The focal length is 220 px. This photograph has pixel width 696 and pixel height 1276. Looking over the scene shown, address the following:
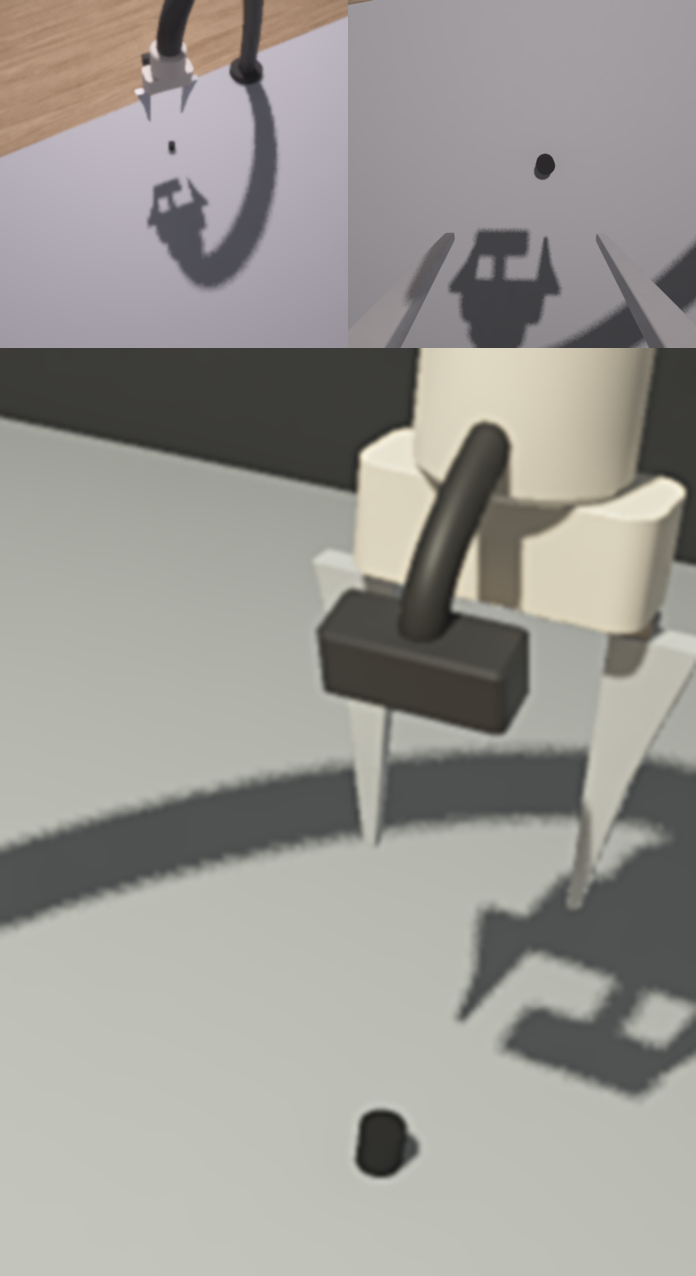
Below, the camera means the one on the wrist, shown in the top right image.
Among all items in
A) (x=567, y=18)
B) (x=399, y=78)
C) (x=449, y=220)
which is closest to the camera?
(x=567, y=18)

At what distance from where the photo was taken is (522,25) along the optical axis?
20.1cm

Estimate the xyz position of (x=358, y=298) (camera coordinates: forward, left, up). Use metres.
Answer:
(0.298, 0.226, -0.172)

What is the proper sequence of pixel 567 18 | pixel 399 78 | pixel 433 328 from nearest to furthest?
pixel 567 18
pixel 399 78
pixel 433 328

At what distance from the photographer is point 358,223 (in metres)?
0.267

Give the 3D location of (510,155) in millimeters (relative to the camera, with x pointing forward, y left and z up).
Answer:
(234, 12, 20)

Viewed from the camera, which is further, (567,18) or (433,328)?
(433,328)

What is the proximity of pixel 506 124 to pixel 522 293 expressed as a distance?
0.215 meters

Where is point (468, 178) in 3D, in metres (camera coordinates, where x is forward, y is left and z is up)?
(0.243, 0.060, -0.005)

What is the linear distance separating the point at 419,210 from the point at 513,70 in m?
0.190

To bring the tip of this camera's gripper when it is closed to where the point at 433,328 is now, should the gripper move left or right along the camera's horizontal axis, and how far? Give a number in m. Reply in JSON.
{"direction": "left", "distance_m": 0.126}

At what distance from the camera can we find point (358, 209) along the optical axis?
26.2 cm

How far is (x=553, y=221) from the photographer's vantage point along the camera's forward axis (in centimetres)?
25.1

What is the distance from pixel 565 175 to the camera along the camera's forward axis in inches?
9.27

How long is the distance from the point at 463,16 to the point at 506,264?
10.67 inches

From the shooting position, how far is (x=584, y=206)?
0.243 m

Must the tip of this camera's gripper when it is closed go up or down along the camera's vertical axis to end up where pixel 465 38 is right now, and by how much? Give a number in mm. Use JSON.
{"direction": "up", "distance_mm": 161}

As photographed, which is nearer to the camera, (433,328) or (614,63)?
(614,63)

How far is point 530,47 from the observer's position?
0.206 meters

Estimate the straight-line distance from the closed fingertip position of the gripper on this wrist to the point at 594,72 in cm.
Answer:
17.8

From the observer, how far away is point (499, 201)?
248mm

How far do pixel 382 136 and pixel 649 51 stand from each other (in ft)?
0.929

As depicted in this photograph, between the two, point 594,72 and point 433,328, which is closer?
point 594,72

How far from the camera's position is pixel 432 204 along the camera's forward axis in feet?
0.834

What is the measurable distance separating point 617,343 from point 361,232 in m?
0.364

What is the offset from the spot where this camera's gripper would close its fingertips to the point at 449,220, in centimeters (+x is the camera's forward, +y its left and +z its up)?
(15.3, 8.8, -2.6)

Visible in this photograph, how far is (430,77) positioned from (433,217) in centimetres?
15.5
